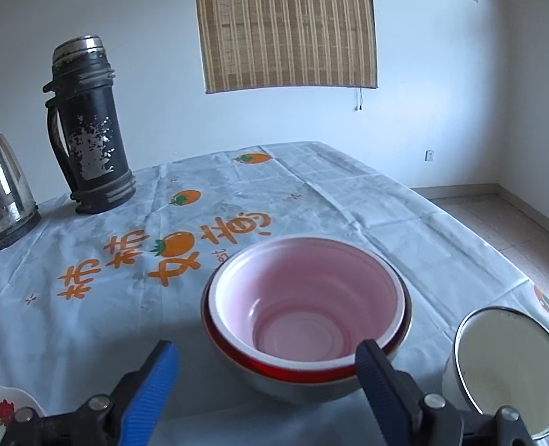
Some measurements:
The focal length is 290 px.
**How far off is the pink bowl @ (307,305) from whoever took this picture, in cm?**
about 20.4cm

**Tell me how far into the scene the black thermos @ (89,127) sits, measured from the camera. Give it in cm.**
about 39.4cm

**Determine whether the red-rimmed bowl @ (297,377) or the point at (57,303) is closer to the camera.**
the red-rimmed bowl @ (297,377)

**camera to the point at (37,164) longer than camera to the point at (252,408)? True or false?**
true

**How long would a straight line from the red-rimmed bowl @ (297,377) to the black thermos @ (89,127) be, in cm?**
about 48.8cm

